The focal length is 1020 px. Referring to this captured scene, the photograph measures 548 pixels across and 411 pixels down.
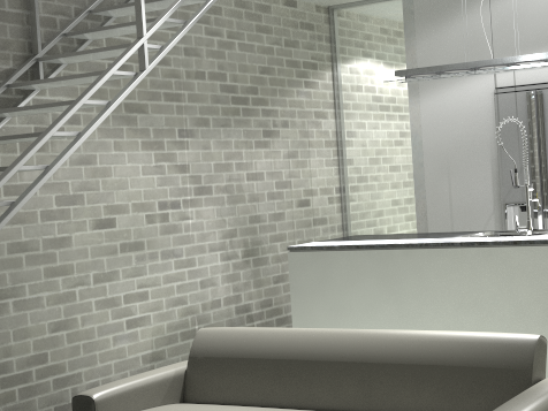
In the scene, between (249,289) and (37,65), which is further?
(249,289)

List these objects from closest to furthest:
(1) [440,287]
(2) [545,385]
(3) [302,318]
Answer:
(2) [545,385]
(1) [440,287]
(3) [302,318]

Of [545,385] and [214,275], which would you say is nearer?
[545,385]

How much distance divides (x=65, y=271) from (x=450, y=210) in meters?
3.14

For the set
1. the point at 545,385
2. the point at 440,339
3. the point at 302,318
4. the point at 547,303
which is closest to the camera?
the point at 545,385

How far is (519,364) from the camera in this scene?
410 cm

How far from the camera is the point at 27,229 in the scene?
643cm

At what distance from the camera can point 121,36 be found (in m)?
7.17

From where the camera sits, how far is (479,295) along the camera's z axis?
236 inches

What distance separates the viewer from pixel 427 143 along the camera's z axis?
823 cm

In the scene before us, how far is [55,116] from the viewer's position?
666 centimetres

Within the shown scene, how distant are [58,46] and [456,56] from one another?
10.3 feet

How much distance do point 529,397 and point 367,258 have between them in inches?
107

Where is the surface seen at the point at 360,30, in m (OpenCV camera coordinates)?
(0.79, -1.60, 9.26)

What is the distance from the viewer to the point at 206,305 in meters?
7.81

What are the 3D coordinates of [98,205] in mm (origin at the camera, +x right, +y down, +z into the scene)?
(-1156, -1, 6931)

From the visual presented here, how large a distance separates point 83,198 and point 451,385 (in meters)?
3.35

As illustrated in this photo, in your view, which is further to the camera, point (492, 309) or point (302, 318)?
point (302, 318)

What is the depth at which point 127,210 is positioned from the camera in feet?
23.5

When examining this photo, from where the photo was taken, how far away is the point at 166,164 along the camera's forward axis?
751 centimetres

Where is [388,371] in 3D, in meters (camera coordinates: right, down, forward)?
(0.50, 0.72, 4.42)

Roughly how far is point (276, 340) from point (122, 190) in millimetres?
2630

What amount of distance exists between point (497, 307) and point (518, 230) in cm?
54
